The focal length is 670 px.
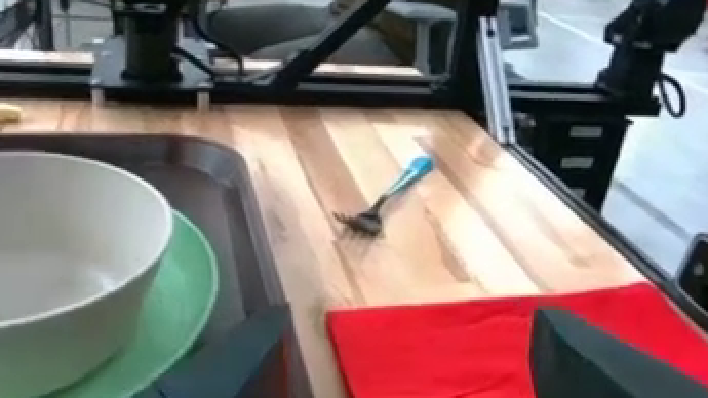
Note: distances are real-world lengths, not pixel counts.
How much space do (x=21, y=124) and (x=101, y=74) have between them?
12.6 cm

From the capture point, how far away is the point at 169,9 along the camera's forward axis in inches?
28.10

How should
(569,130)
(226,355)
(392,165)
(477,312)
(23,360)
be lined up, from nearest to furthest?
(226,355) < (23,360) < (477,312) < (392,165) < (569,130)

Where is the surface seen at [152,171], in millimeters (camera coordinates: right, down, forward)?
(-175, -24, 583)

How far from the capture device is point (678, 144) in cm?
388.2

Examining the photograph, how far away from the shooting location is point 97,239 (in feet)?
1.293

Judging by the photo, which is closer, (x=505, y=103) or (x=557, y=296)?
(x=557, y=296)

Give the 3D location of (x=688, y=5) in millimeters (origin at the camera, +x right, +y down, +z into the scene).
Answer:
(416, -241, 828)

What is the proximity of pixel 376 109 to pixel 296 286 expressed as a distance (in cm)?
42.4

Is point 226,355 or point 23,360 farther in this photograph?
point 23,360

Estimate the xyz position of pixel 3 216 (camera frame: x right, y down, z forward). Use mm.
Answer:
(-206, 10, 391)

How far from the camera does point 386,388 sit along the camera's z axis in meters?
0.346

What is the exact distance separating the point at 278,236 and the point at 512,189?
0.825 feet

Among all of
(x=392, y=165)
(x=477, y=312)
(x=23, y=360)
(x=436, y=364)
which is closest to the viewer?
(x=23, y=360)

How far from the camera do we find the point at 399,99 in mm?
845

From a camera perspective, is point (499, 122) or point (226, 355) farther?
point (499, 122)

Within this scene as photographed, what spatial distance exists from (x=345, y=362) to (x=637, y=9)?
70.6 cm

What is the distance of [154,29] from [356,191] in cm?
30.9

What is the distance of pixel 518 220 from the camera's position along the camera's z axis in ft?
1.881

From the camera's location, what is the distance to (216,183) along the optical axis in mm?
573

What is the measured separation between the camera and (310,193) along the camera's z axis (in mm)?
579

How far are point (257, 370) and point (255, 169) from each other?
546 millimetres

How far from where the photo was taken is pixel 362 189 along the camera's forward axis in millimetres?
600
